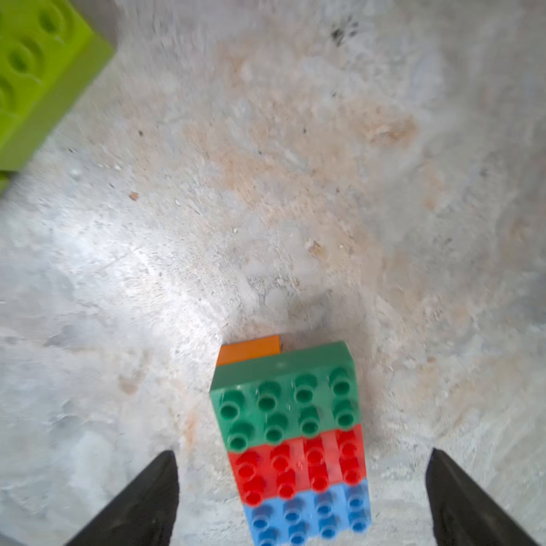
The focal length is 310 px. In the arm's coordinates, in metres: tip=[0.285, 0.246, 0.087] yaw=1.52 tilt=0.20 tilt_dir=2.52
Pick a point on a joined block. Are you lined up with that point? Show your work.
Joined block: at (309, 463)
Going straight down, the gripper lands at: (291, 382)
Gap right in the image ≈ 0.009 m
Gap up in the image ≈ -0.040 m
Image right, in the arm's axes = (cos(yaw), sin(yaw)) = (cos(1.52), sin(1.52)) = (0.051, 0.999)
Image up, in the arm's axes = (-sin(yaw), cos(yaw)) = (-0.999, 0.051)
Move = gap right × image right + gap up × image up = 0.009 × (0.051, 0.999) + (-0.040) × (-0.999, 0.051) = (0.040, 0.007) m
Target = tip + move = (0.285, 0.246) + (0.040, 0.007) = (0.325, 0.253) m
Length of the move = √(0.040² + 0.007²) = 0.041 m
Lined up (within 0.02 m)? 0.041 ≥ 0.02, so no
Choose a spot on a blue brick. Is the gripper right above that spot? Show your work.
Blue brick: at (315, 514)
Going straight down, the gripper lands at: (291, 382)
Gap right in the image ≈ 0.013 m
Gap up in the image ≈ -0.072 m
Image right, in the arm's axes = (cos(yaw), sin(yaw)) = (cos(1.52), sin(1.52)) = (0.051, 0.999)
Image up, in the arm's axes = (-sin(yaw), cos(yaw)) = (-0.999, 0.051)
Move = gap right × image right + gap up × image up = 0.013 × (0.051, 0.999) + (-0.072) × (-0.999, 0.051) = (0.073, 0.009) m
Target = tip + move = (0.285, 0.246) + (0.073, 0.009) = (0.358, 0.255) m
Length of the move = √(0.073² + 0.009²) = 0.074 m
Lined up (within 0.02 m)? 0.074 ≥ 0.02, so no
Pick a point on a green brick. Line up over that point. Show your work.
Green brick: at (12, 59)
Going straight down, the gripper lands at: (291, 382)
Gap right in the image ≈ -0.099 m
Gap up in the image ≈ 0.117 m
Image right, in the arm's axes = (cos(yaw), sin(yaw)) = (cos(1.52), sin(1.52)) = (0.051, 0.999)
Image up, in the arm's axes = (-sin(yaw), cos(yaw)) = (-0.999, 0.051)
Move = gap right × image right + gap up × image up = -0.099 × (0.051, 0.999) + 0.117 × (-0.999, 0.051) = (-0.122, -0.093) m
Target = tip + move = (0.285, 0.246) + (-0.122, -0.093) = (0.163, 0.153) m
Length of the move = √((-0.122)² + (-0.093)²) = 0.153 m
Lined up before moving (within 0.02 m)? 0.153 ≥ 0.02, so no
